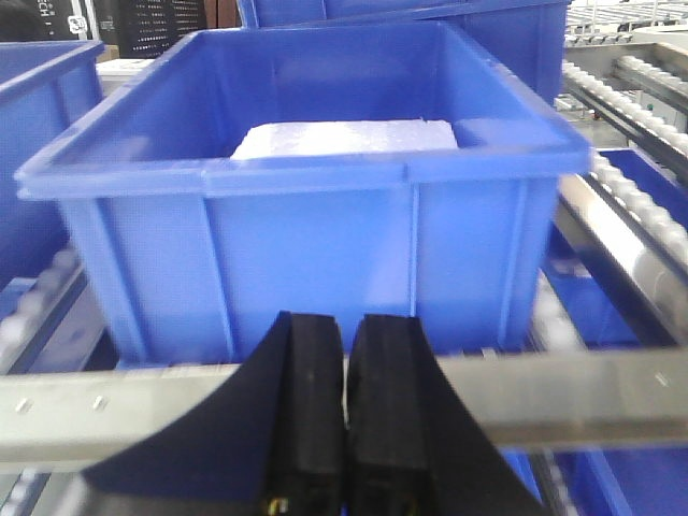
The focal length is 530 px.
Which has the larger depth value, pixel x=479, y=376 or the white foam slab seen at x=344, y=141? white foam slab seen at x=344, y=141
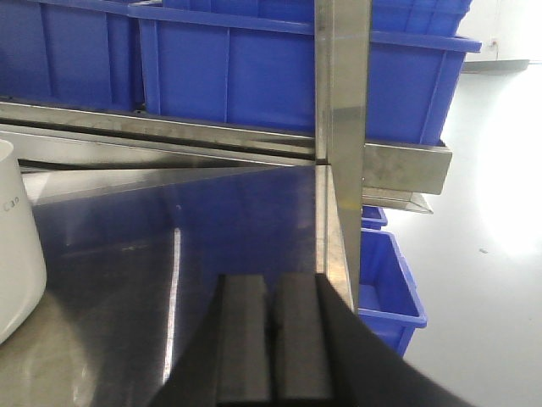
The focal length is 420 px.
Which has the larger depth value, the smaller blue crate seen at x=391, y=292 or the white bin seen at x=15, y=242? smaller blue crate
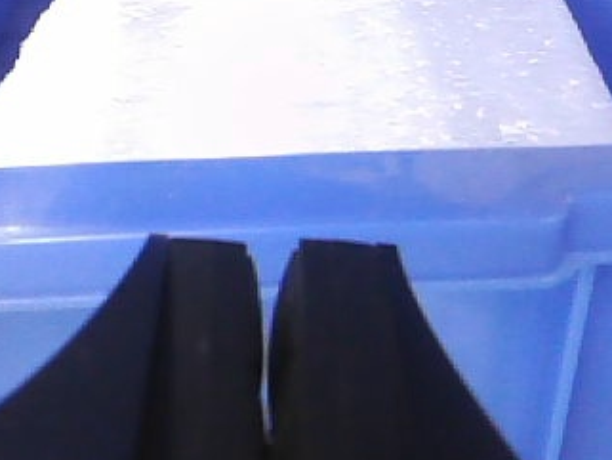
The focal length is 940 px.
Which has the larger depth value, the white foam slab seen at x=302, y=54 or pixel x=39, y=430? white foam slab seen at x=302, y=54
